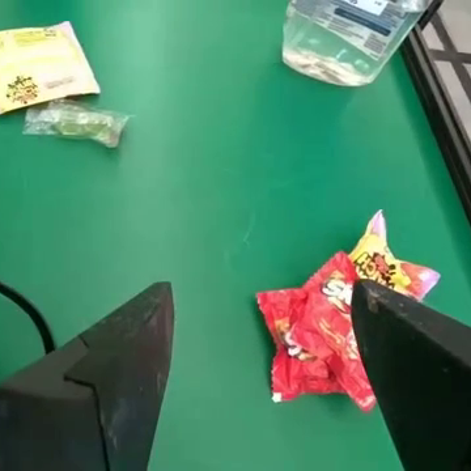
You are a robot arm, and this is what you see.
1. Horizontally speaking, is the yellow Sour Patch packet at column 28, row 59 right of the tool tip?
a. Yes
b. No
b. No
2. With 11 cm more along my pointing direction, would I still be short of the yellow Sour Patch packet at column 28, row 59?
a. Yes
b. No
a. Yes
3. Homework: given the wrist camera view, must the robot's hand move up or down to point directly at the yellow Sour Patch packet at column 28, row 59?
a. down
b. up
b. up
